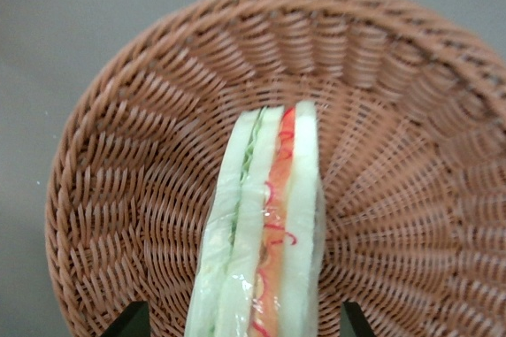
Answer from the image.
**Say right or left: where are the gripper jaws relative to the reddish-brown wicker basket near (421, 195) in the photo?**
left

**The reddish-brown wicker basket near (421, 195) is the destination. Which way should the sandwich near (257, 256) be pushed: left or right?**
right

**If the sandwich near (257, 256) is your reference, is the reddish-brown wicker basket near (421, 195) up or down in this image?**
up

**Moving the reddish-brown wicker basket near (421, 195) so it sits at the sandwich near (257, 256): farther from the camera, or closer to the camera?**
closer

